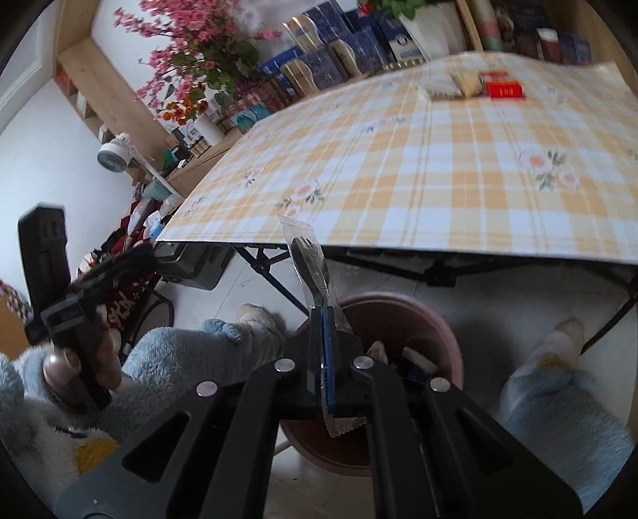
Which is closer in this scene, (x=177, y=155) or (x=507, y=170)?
(x=507, y=170)

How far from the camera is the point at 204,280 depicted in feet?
3.718

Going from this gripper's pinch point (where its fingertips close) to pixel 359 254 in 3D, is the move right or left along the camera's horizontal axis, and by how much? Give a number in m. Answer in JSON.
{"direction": "right", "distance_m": 0.034}

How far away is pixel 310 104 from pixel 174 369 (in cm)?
68.4

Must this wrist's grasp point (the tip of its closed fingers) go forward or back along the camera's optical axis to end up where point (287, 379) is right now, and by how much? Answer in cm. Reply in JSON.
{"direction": "back", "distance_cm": 5.4}

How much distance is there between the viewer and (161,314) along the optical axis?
1.309 meters

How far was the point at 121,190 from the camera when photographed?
175.7 centimetres

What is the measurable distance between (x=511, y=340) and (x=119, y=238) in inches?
94.39

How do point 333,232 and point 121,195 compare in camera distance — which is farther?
point 121,195

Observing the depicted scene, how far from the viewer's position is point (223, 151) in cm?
105.4

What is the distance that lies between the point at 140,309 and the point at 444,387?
2.026 metres

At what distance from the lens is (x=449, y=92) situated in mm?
272

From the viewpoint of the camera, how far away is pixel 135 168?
166.6cm

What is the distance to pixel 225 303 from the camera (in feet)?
3.491

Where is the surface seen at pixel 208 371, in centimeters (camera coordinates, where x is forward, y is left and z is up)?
(38.9, 20.6, -21.6)

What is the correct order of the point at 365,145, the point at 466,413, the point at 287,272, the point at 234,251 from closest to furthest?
the point at 466,413 → the point at 365,145 → the point at 287,272 → the point at 234,251

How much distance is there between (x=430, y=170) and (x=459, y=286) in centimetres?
52.1

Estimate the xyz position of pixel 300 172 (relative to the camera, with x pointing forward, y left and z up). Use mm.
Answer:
(336, 26, 119)

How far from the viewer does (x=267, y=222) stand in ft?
0.967

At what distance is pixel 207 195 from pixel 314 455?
534mm

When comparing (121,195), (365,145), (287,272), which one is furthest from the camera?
(121,195)

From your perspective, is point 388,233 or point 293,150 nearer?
point 388,233

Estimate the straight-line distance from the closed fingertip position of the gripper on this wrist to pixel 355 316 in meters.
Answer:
0.264

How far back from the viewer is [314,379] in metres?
0.076

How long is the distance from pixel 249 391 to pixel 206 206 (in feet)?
1.562

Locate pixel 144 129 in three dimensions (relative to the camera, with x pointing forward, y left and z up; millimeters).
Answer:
(1453, 1449, 1052)

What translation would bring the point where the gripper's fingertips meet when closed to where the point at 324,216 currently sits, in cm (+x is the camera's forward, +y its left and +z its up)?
(11.7, -0.4, 7.6)
